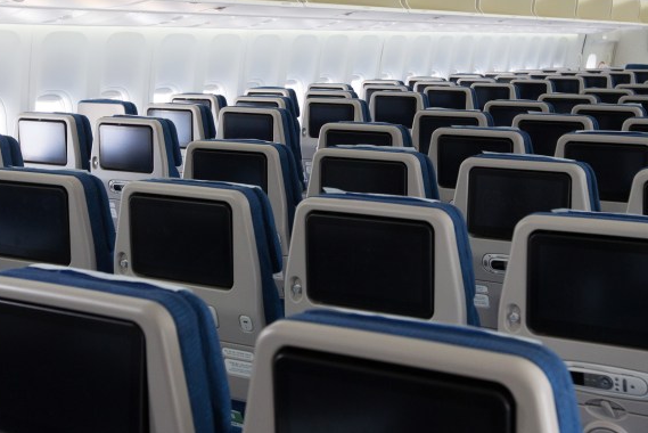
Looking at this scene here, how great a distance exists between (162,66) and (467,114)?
622 centimetres

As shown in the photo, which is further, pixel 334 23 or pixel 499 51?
pixel 499 51

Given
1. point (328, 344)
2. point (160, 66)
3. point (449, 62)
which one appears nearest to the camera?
point (328, 344)

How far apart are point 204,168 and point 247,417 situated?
12.8 feet

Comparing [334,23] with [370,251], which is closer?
[370,251]

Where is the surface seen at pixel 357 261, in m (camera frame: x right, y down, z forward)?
(0.11, 0.15, 3.05)

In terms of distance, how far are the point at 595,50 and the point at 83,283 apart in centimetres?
2807

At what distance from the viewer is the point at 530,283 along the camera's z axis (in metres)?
2.71

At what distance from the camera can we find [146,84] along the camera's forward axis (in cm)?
1216

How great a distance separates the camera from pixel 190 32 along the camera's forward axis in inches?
503

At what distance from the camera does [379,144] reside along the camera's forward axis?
21.1 feet

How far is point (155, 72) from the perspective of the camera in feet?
40.4

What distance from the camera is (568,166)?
3.88 metres

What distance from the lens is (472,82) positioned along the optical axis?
46.4 feet

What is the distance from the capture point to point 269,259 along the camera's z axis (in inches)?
136

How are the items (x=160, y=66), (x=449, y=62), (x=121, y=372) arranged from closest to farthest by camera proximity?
(x=121, y=372) < (x=160, y=66) < (x=449, y=62)

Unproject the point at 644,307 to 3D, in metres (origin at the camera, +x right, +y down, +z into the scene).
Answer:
(0.90, 0.26, 2.57)

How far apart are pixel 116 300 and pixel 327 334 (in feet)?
1.60

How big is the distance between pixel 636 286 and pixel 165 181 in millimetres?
1795

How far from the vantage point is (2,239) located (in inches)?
163

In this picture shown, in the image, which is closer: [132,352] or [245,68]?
[132,352]

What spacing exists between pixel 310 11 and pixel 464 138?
20.1 ft

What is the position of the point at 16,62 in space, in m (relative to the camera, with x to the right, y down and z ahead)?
(-3.40, -1.71, 10.15)
